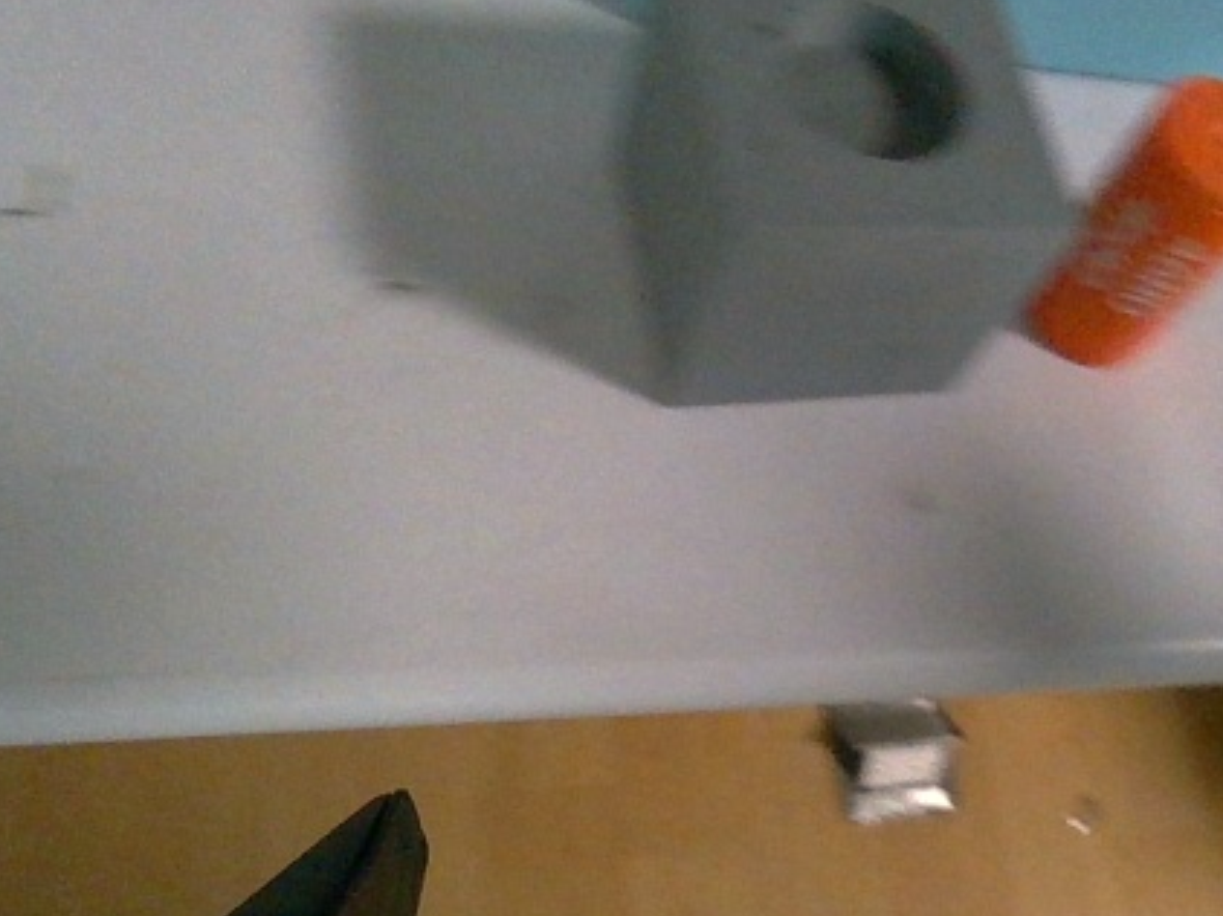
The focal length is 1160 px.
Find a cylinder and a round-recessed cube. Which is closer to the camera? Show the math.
Cylinder: at (1163, 224), depth: about 30.8 cm
Round-recessed cube: at (824, 201), depth: about 25.7 cm
Comparison: 25.7 < 30.8
Closer: round-recessed cube
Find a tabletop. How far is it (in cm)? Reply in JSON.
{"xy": [189, 433], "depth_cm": 28.1}
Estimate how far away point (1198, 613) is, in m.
0.345
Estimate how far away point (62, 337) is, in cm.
28.1
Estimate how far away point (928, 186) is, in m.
0.268
